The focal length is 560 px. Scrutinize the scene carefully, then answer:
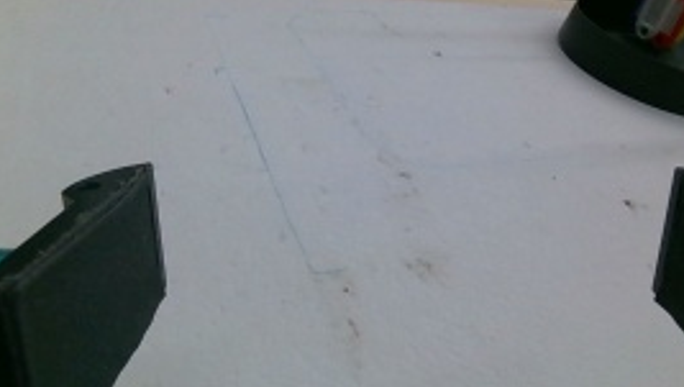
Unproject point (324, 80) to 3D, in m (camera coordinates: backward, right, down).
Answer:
(-0.310, -0.010, -0.064)

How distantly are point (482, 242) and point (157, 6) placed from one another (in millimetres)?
252

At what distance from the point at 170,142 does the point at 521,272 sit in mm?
151

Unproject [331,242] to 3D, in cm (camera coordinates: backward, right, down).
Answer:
(-20.5, -0.4, 1.8)

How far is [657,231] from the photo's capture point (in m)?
0.257

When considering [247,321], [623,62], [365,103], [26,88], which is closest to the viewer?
[247,321]

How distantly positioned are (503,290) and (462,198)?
0.054 metres

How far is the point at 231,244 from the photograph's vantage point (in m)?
0.193

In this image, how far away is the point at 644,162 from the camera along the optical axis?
0.314 m

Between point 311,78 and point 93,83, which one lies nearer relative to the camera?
point 93,83

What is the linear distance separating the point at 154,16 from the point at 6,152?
15.6 cm

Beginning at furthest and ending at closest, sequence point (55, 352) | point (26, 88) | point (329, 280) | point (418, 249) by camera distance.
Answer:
point (26, 88)
point (418, 249)
point (329, 280)
point (55, 352)

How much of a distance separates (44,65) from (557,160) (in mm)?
261

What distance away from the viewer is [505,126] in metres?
0.314

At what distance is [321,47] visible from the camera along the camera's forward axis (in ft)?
1.140

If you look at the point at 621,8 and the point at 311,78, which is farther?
the point at 621,8

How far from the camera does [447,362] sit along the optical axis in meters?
0.172

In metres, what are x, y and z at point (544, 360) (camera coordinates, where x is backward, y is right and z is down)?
(-0.181, 0.065, 0.054)

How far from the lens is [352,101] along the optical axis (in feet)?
0.979

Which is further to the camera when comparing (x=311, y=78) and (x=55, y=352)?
(x=311, y=78)

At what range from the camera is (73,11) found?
314 mm

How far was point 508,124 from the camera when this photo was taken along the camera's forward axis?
0.316m

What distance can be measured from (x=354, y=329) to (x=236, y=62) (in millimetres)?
184
